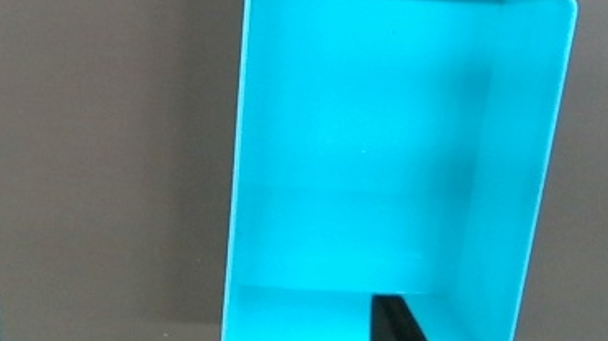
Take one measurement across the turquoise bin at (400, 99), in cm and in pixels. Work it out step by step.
True size ~ 25.6 cm
Opposite edges: (235, 165), (542, 186)
Size in the image = sqrt((542 - 235)**2 + (186 - 165)**2) = 308 px
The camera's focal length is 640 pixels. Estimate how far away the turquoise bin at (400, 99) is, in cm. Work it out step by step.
Distance from the camera = focal length * true size / size in the image = 640 * 25.6 / 308 = 53.2 cm
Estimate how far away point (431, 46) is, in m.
0.56
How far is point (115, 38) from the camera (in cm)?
55.7
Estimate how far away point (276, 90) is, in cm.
56.9
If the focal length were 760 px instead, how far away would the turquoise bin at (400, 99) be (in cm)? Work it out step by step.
Distance from the camera = focal length * true size / size in the image = 760 * 25.6 / 308 = 63.2 cm
